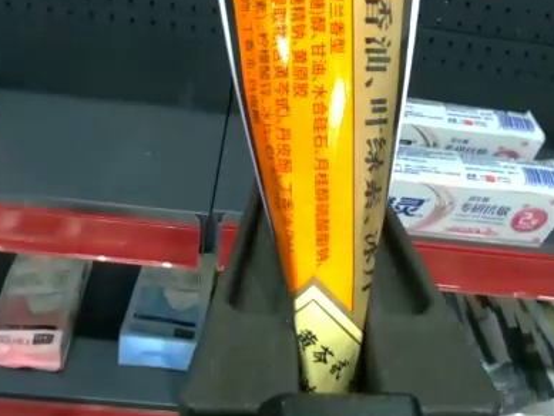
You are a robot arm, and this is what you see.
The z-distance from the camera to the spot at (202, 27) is 58.0 centimeters.
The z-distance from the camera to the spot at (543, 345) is 79.0 centimeters.
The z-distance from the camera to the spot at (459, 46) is 59.1 centimeters.
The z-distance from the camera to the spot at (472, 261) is 38.9 centimeters.
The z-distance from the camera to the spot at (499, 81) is 61.2 centimeters.
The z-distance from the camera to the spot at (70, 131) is 43.0 centimeters.
